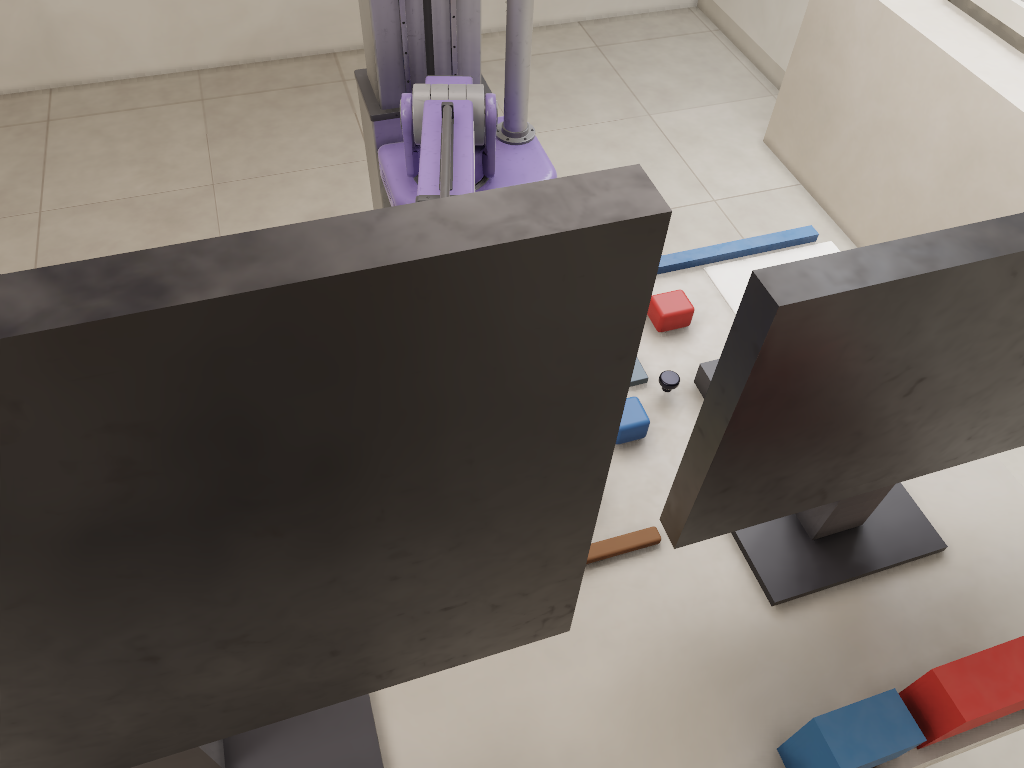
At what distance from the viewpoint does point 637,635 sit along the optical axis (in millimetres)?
1069

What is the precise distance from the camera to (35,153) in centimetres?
296.9

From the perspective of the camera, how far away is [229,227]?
2.74 m

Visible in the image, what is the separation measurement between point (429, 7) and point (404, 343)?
1.24 metres

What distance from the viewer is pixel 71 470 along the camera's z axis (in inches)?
16.95

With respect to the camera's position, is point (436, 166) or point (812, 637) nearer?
point (812, 637)

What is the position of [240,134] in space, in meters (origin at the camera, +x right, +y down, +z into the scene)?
(-1.095, -1.006, 3.091)

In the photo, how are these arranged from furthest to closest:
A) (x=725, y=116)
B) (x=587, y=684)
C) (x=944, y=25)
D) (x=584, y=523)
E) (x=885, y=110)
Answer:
(x=725, y=116) → (x=885, y=110) → (x=944, y=25) → (x=587, y=684) → (x=584, y=523)

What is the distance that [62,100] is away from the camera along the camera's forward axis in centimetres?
320.0

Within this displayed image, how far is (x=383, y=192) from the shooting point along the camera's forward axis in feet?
5.71

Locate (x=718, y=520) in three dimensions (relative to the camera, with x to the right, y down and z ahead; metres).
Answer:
(0.256, 0.169, 0.950)

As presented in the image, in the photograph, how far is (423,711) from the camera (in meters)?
1.00

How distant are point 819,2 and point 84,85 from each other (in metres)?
2.96

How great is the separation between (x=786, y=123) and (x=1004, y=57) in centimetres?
86.0

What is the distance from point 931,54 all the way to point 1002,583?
1797mm

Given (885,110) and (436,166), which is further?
(885,110)

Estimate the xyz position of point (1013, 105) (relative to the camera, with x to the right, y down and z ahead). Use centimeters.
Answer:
(135.4, -75.2, 206.9)

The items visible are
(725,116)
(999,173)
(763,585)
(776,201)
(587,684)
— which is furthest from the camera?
(725,116)

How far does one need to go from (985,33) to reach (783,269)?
225.4 cm

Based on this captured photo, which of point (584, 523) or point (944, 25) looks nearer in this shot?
point (584, 523)

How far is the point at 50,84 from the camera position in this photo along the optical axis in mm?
3242

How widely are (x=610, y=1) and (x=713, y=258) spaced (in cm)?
273.2

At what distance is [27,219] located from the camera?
2727 millimetres
